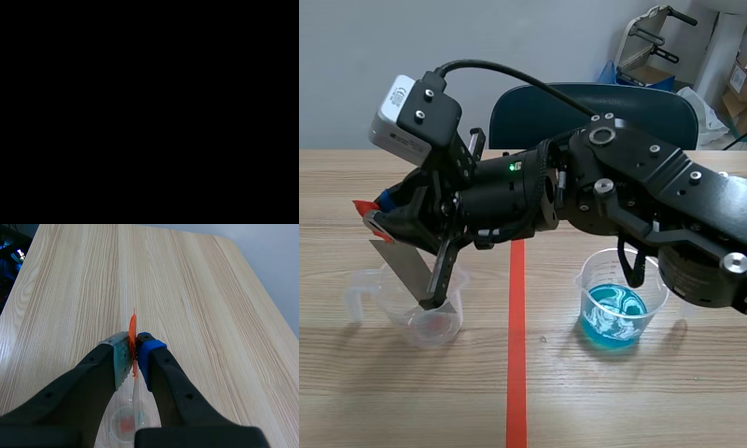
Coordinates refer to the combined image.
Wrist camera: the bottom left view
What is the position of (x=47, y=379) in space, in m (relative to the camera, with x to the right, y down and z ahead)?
(-0.153, 0.065, 0.264)

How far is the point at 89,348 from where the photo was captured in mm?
303

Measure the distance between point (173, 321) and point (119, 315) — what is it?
10.6cm

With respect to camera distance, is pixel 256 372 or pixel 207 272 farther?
pixel 207 272

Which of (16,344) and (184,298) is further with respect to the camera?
(184,298)

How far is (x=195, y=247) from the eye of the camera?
54.8 centimetres

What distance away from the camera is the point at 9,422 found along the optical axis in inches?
1.98

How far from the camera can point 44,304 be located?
0.34m

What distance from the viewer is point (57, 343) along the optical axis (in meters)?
0.30

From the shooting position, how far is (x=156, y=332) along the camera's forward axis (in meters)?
0.35

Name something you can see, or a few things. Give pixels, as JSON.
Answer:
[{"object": "beaker", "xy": [125, 426]}]

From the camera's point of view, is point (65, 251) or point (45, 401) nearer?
point (45, 401)

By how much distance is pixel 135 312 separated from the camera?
1.200ft

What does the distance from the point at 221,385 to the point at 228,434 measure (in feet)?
0.96

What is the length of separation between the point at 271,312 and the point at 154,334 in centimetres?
30.9

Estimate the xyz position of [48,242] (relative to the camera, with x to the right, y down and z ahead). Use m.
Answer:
(-0.254, -0.227, 0.440)

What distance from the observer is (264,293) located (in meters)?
0.48

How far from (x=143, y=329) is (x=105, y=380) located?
0.26 m
